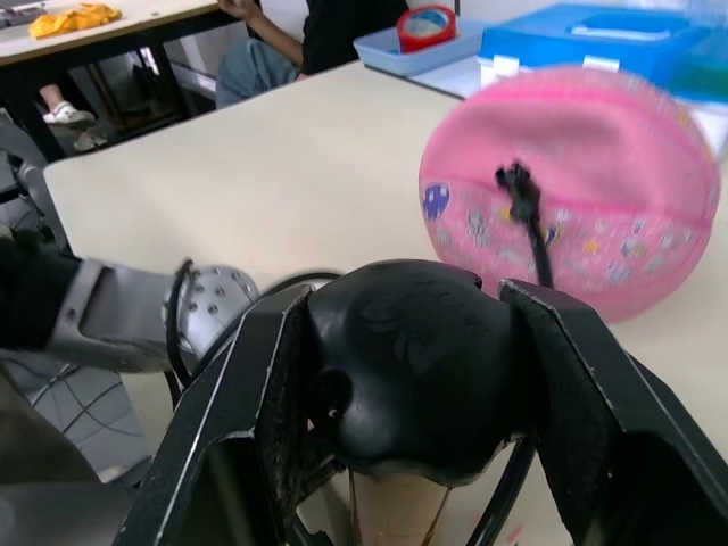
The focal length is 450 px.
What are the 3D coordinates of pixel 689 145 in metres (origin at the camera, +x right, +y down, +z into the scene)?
(0.156, -0.060, 0.211)

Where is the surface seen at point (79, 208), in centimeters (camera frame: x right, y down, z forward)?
(-35.7, -7.6, 55.0)

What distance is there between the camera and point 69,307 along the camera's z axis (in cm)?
23.7

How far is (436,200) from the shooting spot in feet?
0.942

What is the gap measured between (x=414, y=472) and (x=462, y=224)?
21.7cm

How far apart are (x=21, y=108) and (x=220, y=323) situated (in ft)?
4.118

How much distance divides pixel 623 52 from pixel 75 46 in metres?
1.249

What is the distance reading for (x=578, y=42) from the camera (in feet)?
1.564

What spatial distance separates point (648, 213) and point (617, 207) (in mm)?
16

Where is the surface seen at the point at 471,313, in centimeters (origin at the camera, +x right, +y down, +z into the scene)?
(1.9, 0.8, 7.8)

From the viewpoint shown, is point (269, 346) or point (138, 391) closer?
point (269, 346)

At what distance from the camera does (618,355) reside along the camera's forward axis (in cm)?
6.5

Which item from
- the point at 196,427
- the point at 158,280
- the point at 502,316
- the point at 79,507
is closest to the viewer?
the point at 196,427

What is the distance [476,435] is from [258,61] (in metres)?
1.459

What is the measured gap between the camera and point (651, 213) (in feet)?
0.698

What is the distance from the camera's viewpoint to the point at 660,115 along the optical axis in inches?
8.36

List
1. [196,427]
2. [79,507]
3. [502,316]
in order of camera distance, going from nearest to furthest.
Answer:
1. [196,427]
2. [502,316]
3. [79,507]

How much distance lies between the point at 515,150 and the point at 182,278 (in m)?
0.211

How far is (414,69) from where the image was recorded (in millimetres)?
727

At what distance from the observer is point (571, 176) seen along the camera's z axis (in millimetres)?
243

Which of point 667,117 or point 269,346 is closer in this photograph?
point 269,346

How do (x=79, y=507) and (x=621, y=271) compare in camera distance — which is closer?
(x=621, y=271)

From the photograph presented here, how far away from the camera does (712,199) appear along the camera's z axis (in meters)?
0.224
